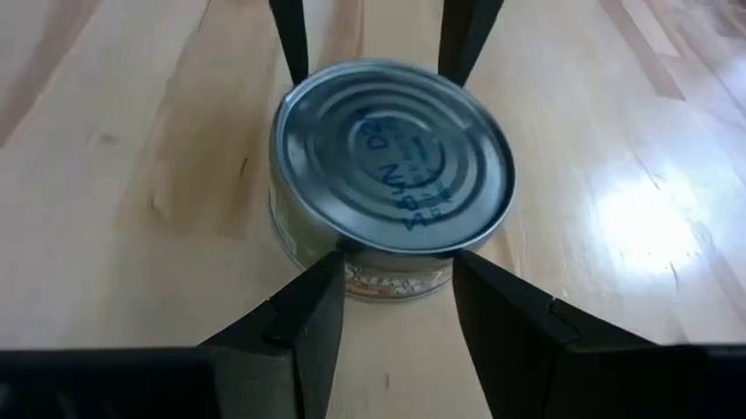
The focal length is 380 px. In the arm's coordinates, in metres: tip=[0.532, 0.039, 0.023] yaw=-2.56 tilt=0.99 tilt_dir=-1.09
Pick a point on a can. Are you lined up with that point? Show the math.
Can: at (391, 175)
Where the gripper would land if it went straight down: (408, 272)
Offset right in the picture ≈ -0.007 m
Offset up in the picture ≈ 0.025 m
Picture right, in the arm's axes = (cos(yaw), sin(yaw)) = (cos(-2.56), sin(-2.56)) = (-0.836, -0.549)
Picture up, in the arm's axes = (-sin(yaw), cos(yaw)) = (0.549, -0.836)
Move = offset right × picture right + offset up × picture up = -0.007 × (-0.836, -0.549) + 0.025 × (0.549, -0.836) = (0.020, -0.017) m
New position = tip + move = (0.532, 0.039) + (0.020, -0.017) = (0.552, 0.022) m
Length of the move = √(0.020² + (-0.017)²) = 0.026 m
Lined up (within 0.02 m)? 0.026 ≥ 0.02, so no
